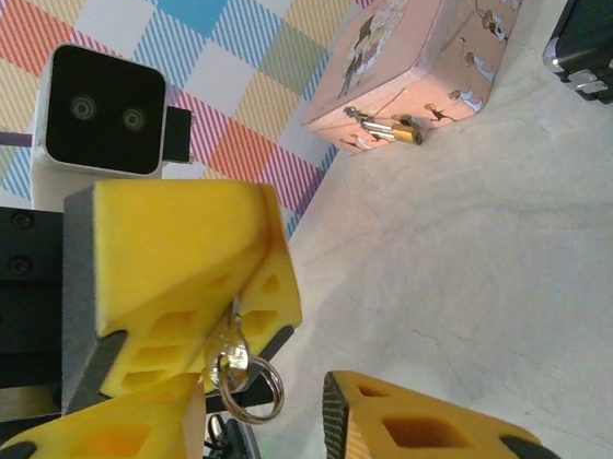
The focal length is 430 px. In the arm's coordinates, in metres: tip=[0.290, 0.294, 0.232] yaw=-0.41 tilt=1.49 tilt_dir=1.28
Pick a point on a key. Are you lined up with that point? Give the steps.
Key: pixel (232, 354)
Going straight down, the gripper lands at: (264, 395)
Error right in the picture ≈ 0.001 m
Error up in the picture ≈ 0.007 m
Picture right, in the arm's axes = (cos(yaw), sin(yaw)) = (cos(-0.41), sin(-0.41)) = (0.917, -0.399)
Picture up, in the arm's axes = (-sin(yaw), cos(yaw)) = (0.399, 0.917)
Move = error right · picture right + error up · picture up = 0.001 · (0.917, -0.399) + 0.007 · (0.399, 0.917) = (0.004, 0.006) m
Target = tip + move = (0.290, 0.294) + (0.004, 0.006) = (0.294, 0.300) m
Length of the move = √(0.004² + 0.006²) = 0.007 m
Lined up (within 0.02 m)? 0.007 < 0.02, so yes
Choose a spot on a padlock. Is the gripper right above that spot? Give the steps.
Padlock: pixel (394, 130)
Going straight down, the gripper lands at: (264, 395)
Error right in the picture ≈ 0.003 m
Error up in the picture ≈ 0.402 m
Picture right, in the arm's axes = (cos(yaw), sin(yaw)) = (cos(-0.41), sin(-0.41)) = (0.917, -0.399)
Picture up, in the arm's axes = (-sin(yaw), cos(yaw)) = (0.399, 0.917)
Move = error right · picture right + error up · picture up = 0.003 · (0.917, -0.399) + 0.402 · (0.399, 0.917) = (0.163, 0.367) m
Target = tip + move = (0.290, 0.294) + (0.163, 0.367) = (0.453, 0.661) m
Length of the move = √(0.163² + 0.367²) = 0.402 m
Lined up (within 0.02 m)? 0.402 ≥ 0.02, so no
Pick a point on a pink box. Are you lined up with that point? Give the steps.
Pink box: pixel (428, 46)
Going straight down, the gripper lands at: (264, 395)
Error right in the picture ≈ 0.085 m
Error up in the picture ≈ 0.362 m
Picture right, in the arm's axes = (cos(yaw), sin(yaw)) = (cos(-0.41), sin(-0.41)) = (0.917, -0.399)
Picture up, in the arm's axes = (-sin(yaw), cos(yaw)) = (0.399, 0.917)
Move = error right · picture right + error up · picture up = 0.085 · (0.917, -0.399) + 0.362 · (0.399, 0.917) = (0.222, 0.298) m
Target = tip + move = (0.290, 0.294) + (0.222, 0.298) = (0.512, 0.592) m
Length of the move = √(0.222² + 0.298²) = 0.372 m
Lined up (within 0.02 m)? 0.372 ≥ 0.02, so no
